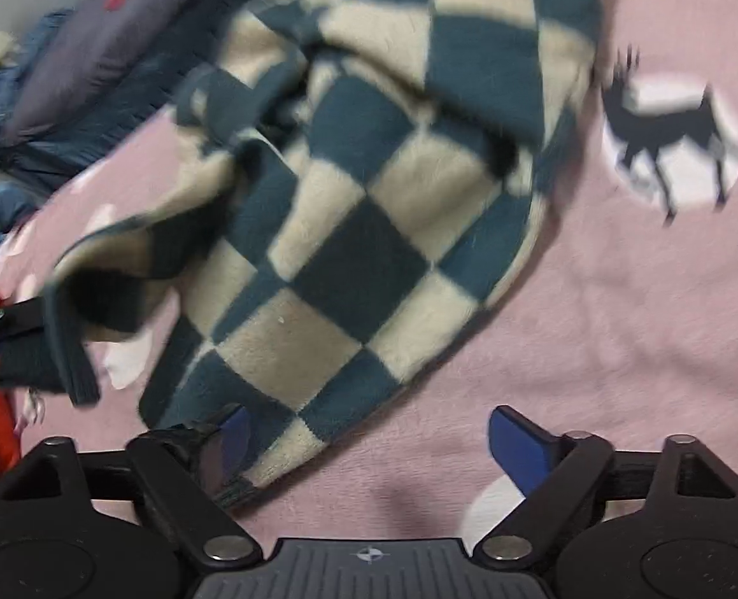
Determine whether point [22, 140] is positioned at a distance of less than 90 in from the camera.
yep
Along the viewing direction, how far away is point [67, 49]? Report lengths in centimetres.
~103.2 cm
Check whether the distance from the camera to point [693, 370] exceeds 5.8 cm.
yep
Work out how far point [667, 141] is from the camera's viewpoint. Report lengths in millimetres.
~164 mm
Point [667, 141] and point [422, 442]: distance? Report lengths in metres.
~0.164 m
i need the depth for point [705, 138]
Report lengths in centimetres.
~15.4 cm
